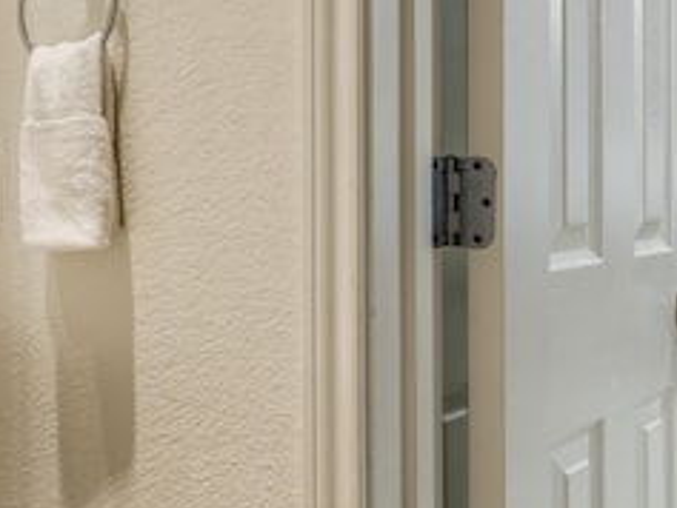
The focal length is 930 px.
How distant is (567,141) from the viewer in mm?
1165

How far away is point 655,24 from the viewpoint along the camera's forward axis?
142 centimetres

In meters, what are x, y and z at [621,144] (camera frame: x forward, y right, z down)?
(1.30, 0.35, -0.15)

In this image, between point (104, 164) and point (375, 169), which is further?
point (104, 164)

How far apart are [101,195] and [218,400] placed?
0.26 m

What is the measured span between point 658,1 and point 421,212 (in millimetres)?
711

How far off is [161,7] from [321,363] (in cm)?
42

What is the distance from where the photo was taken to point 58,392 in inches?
45.2

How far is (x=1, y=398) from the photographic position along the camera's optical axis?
48.2 inches

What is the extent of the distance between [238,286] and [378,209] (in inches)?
6.9

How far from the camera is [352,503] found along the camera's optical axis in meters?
0.87

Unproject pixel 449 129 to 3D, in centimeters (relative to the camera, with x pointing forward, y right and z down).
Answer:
(102, 11, -13)

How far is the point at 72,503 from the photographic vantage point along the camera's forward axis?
3.73 feet

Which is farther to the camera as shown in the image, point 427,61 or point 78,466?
point 78,466

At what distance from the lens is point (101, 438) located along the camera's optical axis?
1.10 meters

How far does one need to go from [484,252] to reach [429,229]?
8 centimetres

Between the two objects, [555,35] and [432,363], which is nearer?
[432,363]

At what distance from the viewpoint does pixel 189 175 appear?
98 centimetres

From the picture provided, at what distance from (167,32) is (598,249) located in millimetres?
605

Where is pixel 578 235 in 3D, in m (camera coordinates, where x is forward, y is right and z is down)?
(1.20, 0.28, -0.03)

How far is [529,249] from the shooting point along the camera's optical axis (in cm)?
104
